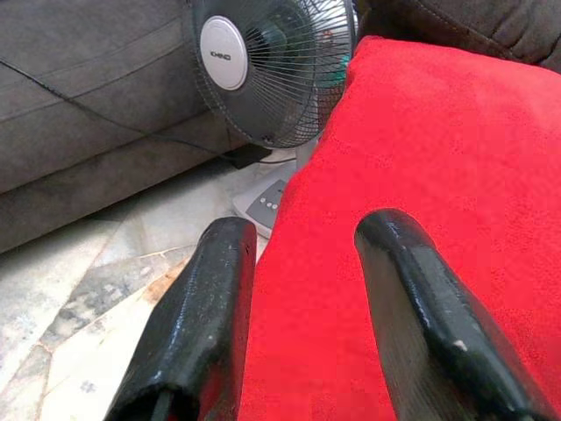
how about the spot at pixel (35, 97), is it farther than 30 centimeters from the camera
yes
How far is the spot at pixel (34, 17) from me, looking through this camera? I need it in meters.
around 0.579 meters
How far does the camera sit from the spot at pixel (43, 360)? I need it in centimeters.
around 59.3 centimeters
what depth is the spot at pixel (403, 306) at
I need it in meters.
around 0.068 meters
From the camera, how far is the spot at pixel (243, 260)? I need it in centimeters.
around 7.6 centimeters
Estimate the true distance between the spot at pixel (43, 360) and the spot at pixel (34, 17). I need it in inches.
around 22.2 inches
